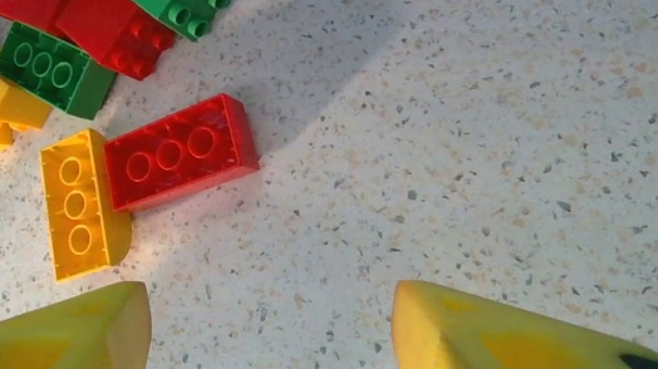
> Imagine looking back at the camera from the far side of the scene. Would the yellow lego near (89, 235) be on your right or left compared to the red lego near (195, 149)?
right
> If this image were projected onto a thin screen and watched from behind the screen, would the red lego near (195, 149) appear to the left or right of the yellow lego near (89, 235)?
left
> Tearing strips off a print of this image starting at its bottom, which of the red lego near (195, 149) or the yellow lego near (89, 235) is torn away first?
the yellow lego
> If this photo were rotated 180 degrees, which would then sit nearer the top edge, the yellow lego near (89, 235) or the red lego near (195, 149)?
the yellow lego
